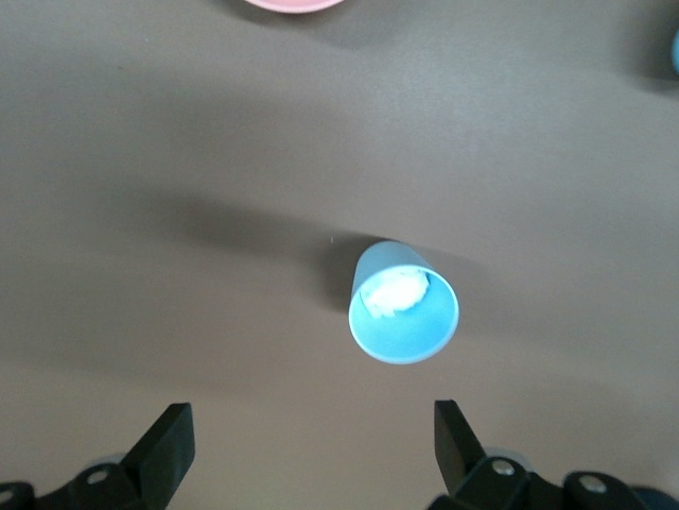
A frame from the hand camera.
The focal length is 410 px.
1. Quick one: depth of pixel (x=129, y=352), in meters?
0.380 meters.
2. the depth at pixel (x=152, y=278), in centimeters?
35.4 centimeters.
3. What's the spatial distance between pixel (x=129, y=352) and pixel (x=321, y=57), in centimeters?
30.8 centimeters.
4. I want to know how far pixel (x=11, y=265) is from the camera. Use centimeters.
34.5 centimeters.
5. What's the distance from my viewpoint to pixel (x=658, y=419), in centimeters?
42.7 centimeters.
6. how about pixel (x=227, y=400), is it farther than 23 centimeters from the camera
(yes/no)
Yes.
